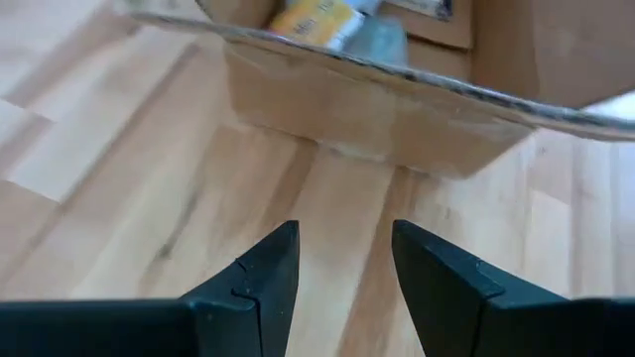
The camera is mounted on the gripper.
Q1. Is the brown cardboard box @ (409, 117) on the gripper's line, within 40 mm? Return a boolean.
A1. False

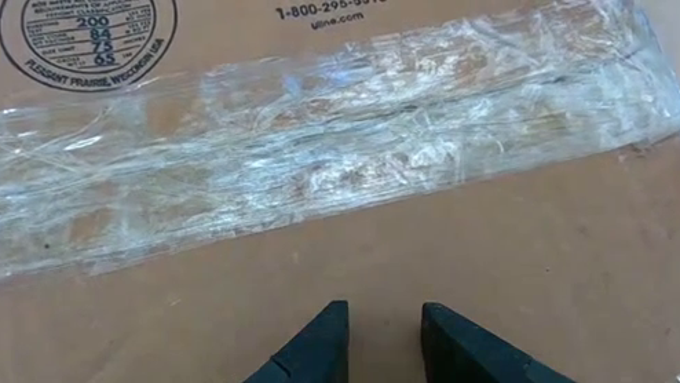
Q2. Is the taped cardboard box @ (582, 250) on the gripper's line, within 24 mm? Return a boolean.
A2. False

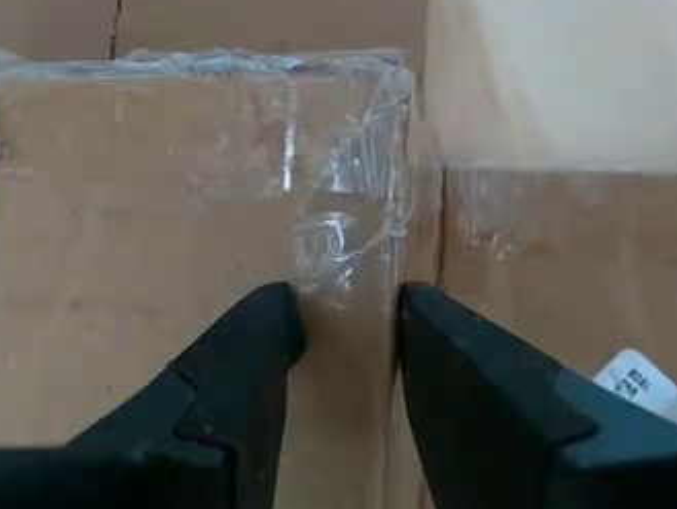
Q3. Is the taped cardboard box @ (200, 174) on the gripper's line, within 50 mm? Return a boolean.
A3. True

